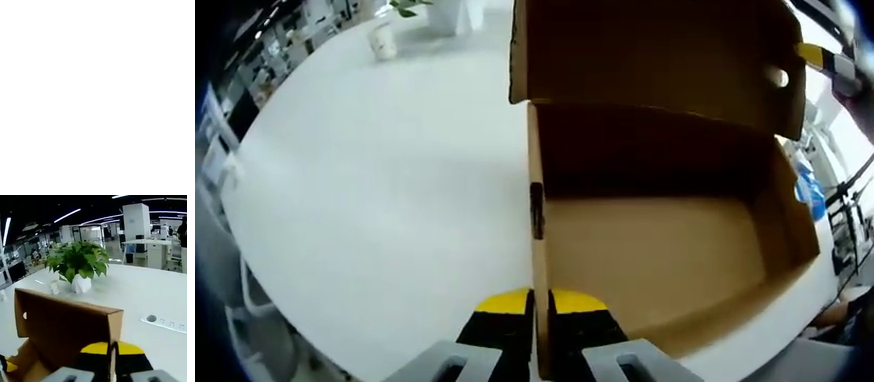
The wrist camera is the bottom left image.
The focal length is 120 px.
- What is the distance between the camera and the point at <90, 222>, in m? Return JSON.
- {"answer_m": 5.606}
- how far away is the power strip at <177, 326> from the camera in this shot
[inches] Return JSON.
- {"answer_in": 12.9}
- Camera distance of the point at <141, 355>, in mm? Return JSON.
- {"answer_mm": 77}
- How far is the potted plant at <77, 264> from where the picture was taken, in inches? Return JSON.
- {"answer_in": 23.6}
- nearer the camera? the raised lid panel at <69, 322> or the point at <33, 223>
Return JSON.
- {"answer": "raised lid panel at <69, 322>"}
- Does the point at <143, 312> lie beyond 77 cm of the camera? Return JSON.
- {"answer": false}
